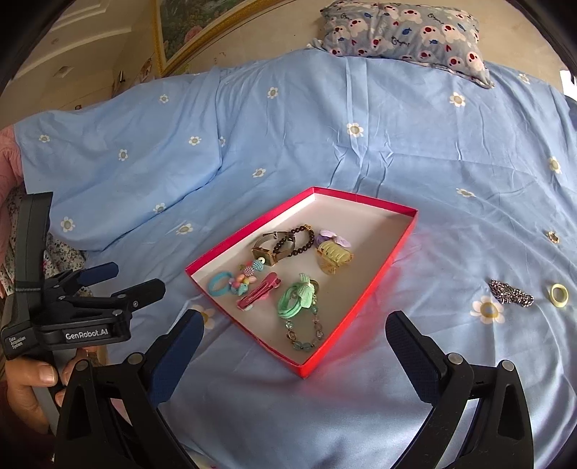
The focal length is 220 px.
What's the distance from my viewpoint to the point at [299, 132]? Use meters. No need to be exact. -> It's 0.61 m away.
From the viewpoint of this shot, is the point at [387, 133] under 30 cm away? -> No.
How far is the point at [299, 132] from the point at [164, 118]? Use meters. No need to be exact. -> They're about 0.58 m apart.
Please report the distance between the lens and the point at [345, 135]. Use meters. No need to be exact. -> Its depth is about 0.53 m.
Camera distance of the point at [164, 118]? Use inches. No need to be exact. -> Somewhere near 27 in.
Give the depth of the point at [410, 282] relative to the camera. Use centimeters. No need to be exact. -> It's about 22 cm away.
